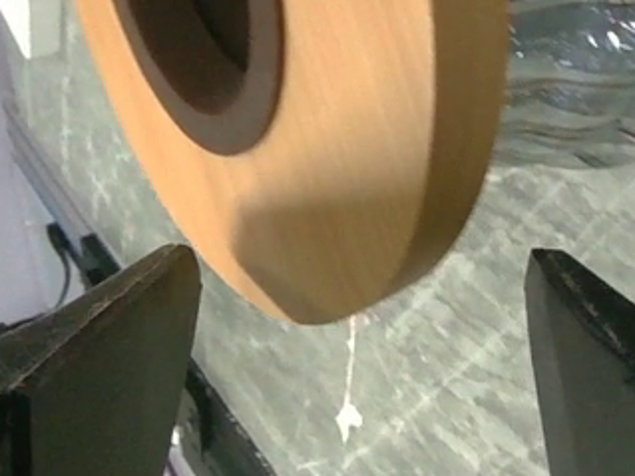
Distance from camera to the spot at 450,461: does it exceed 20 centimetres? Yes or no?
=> Yes.
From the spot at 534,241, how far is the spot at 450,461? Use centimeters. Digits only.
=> 12.6
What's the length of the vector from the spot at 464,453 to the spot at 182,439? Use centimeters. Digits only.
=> 38.4
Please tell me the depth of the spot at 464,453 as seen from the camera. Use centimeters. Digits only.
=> 33.2
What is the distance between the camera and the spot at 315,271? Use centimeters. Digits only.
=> 13.2
